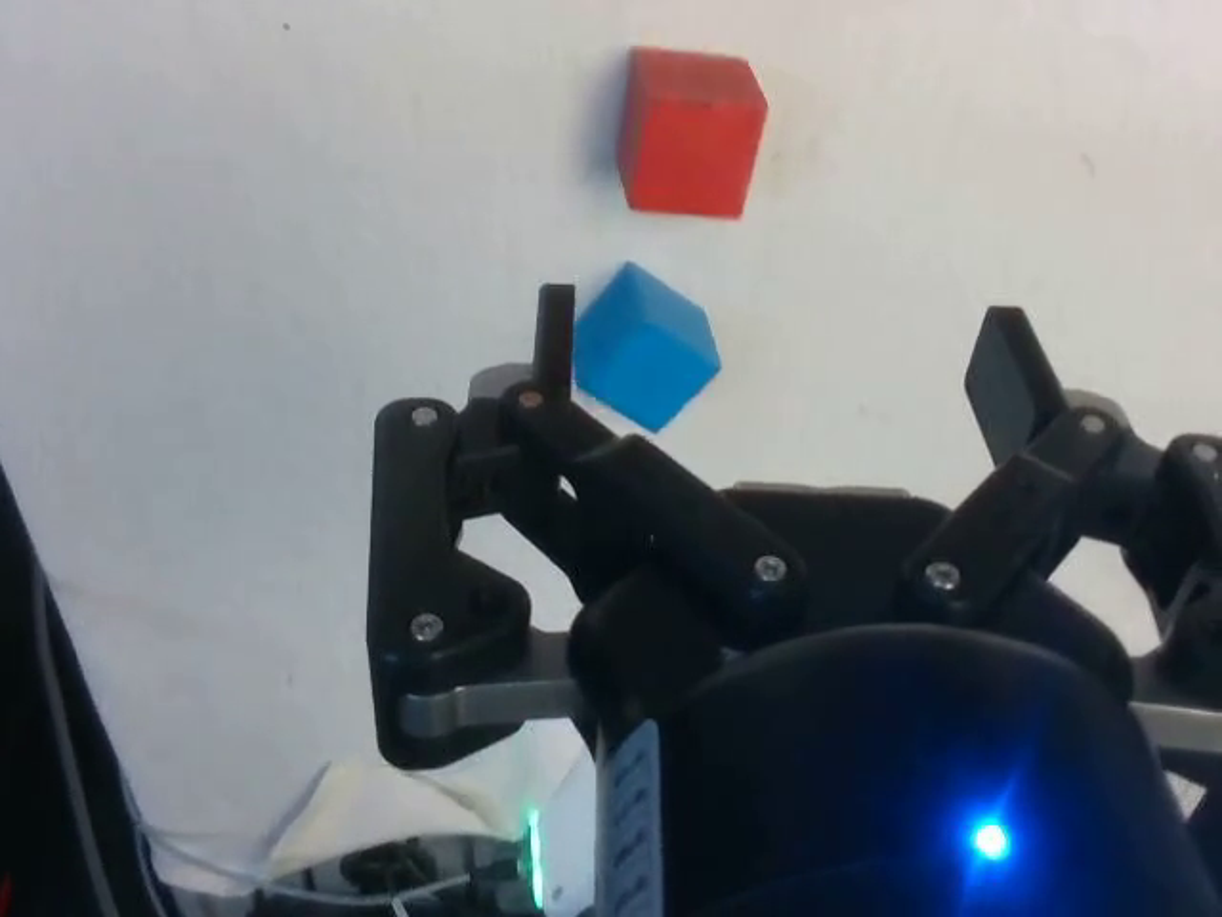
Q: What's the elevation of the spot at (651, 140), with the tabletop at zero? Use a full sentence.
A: Measured up from the tabletop, the spot at (651, 140) is at 2.0 inches.
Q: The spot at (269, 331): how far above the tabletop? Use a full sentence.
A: Measured up from the tabletop, the spot at (269, 331) is at 0.0 inches.
